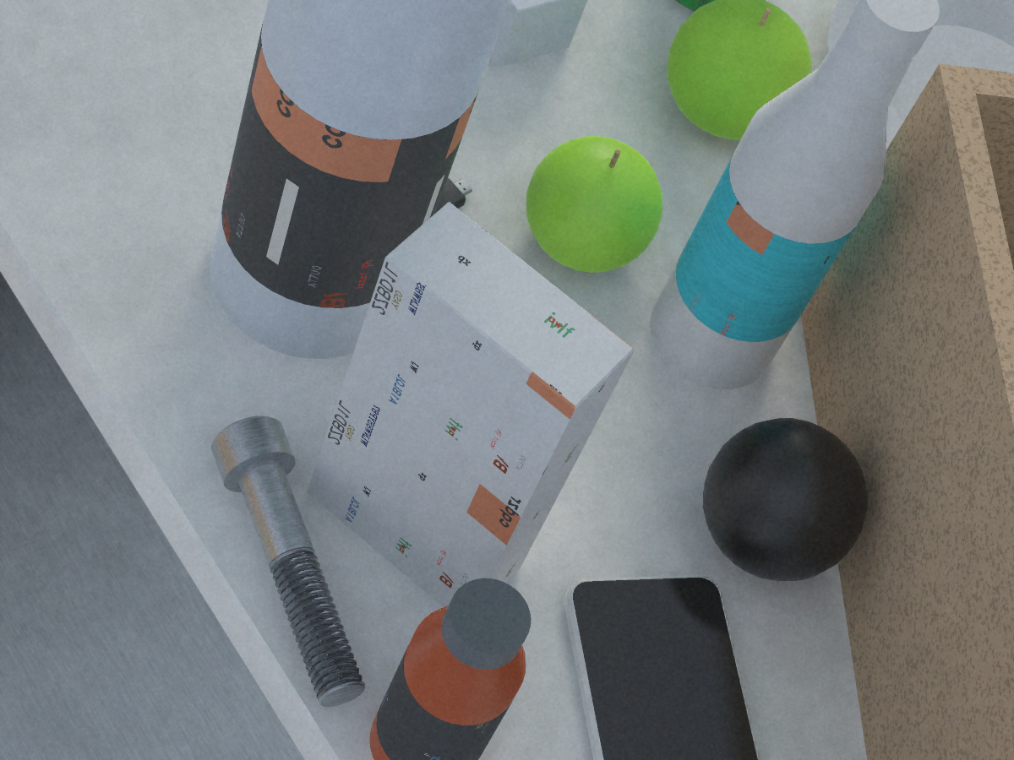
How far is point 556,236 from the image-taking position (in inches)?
39.17

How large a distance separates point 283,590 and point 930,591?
25.7 centimetres

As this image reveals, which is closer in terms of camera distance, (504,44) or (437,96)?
(437,96)

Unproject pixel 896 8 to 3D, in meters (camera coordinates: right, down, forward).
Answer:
(0.147, -0.141, 0.837)

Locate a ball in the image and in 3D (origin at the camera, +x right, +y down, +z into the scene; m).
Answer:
(785, 499), at (0.114, 0.049, 0.911)

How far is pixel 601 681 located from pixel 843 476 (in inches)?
5.19

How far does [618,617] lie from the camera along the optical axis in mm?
926

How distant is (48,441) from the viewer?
1783 mm

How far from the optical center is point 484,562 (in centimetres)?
87.5

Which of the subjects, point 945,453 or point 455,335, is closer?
point 455,335

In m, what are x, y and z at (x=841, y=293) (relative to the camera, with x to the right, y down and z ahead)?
(0.151, -0.039, 0.999)

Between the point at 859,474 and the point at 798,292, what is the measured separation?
0.273 feet

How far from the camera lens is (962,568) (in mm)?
853

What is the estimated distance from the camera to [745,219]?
0.922 metres

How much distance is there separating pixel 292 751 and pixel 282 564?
0.835 m

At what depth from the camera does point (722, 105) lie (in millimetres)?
1053

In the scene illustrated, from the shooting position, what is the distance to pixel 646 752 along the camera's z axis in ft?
2.936

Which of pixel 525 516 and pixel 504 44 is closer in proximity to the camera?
pixel 525 516
